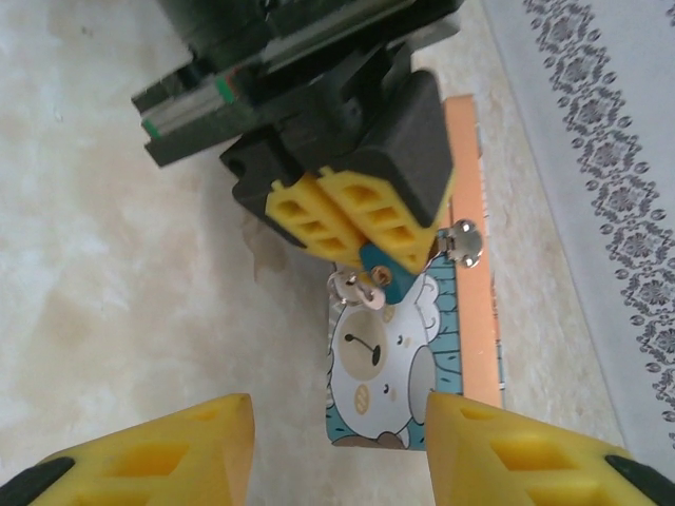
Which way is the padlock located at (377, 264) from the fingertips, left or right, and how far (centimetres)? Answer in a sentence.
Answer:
Seen from the wrist camera, the padlock located at (377, 264) is offset from the fingertips by 1.4cm right.
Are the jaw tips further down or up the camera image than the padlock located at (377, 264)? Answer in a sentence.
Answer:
The jaw tips are further down in the camera image.
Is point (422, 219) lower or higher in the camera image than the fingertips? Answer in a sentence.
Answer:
In the camera image, point (422, 219) appears higher than the fingertips.
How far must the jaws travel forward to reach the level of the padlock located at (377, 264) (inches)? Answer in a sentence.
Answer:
The along-axis distance from the fingertips to the padlock located at (377, 264) works out to 2.6in.
